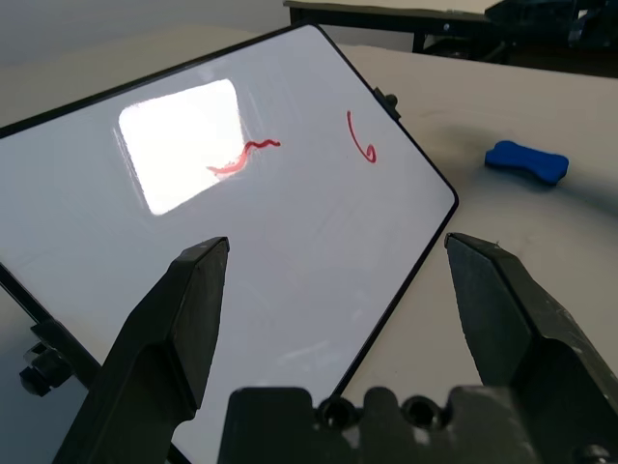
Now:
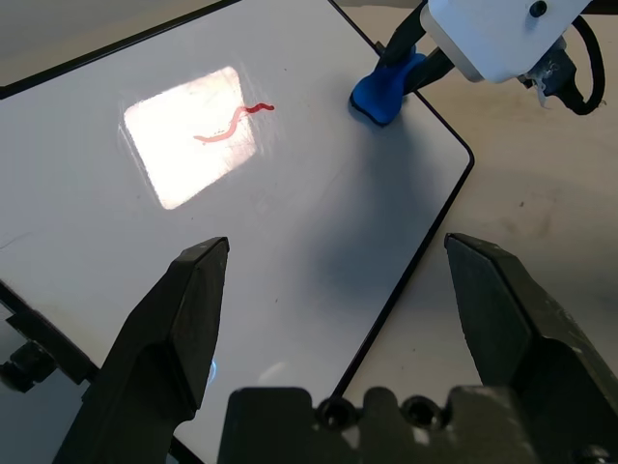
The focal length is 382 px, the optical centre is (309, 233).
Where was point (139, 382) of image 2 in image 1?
on the gripper
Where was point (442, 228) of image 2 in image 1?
[426, 261]
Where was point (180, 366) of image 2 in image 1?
on the gripper
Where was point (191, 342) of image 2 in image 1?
on the gripper
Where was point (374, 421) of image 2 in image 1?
on the gripper
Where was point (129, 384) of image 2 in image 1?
on the gripper
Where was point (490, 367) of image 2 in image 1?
on the gripper
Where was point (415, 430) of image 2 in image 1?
on the gripper
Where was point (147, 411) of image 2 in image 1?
on the gripper
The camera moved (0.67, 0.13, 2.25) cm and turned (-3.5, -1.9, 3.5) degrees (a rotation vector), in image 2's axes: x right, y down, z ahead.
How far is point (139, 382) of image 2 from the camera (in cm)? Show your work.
Same point in image 1: it moves with the camera, so can't triangulate
Depth by eye ~ 7.1 cm
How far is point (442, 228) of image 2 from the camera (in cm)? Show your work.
Same point in image 1: (426, 261)
Lens distortion: small
With the camera's turn undone = (426, 261) rotated by (3.5, 1.9, -3.5) degrees = (441, 230)
Parallax in y = 230 - 228 = 2 px, too small to triangulate
Depth by eye ~ 26.4 cm
